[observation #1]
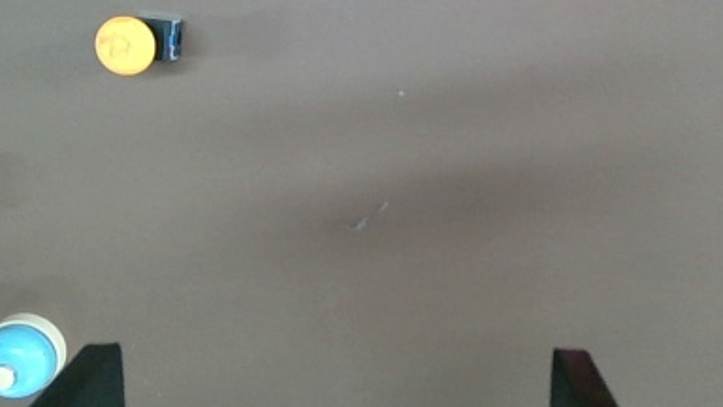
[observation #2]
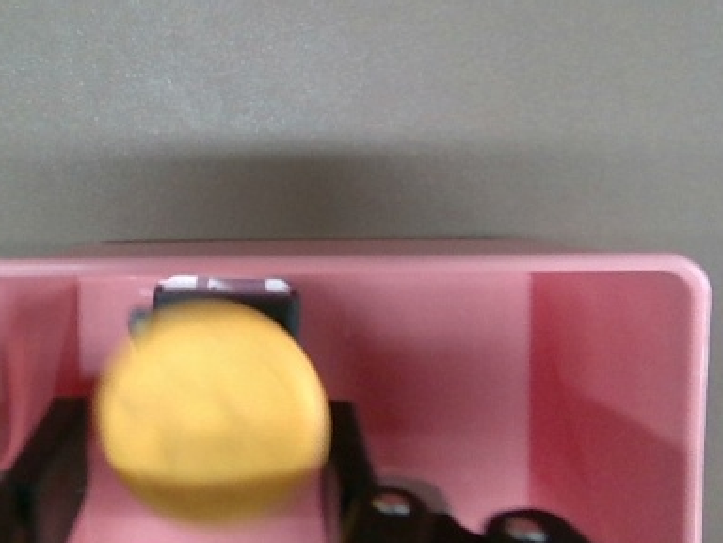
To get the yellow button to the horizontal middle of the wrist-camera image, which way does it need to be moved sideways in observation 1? right
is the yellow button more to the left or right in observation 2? left
